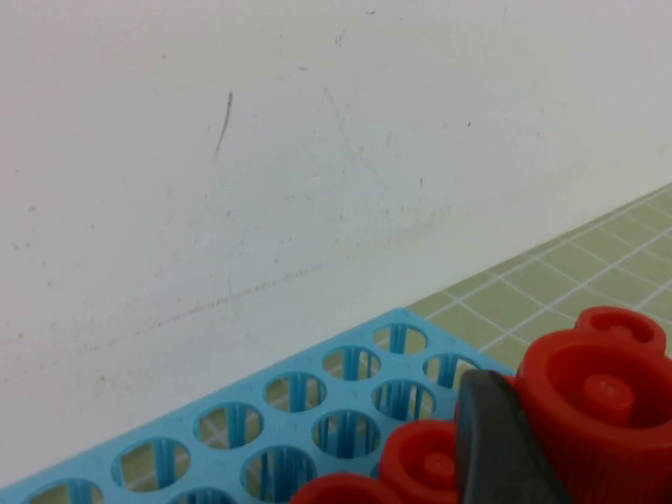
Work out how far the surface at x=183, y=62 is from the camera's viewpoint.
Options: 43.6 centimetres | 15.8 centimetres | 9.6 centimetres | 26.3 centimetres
26.3 centimetres
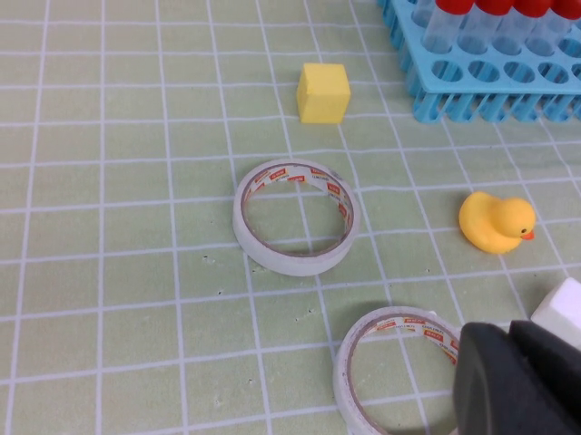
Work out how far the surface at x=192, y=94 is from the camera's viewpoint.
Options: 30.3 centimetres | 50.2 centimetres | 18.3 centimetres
50.2 centimetres
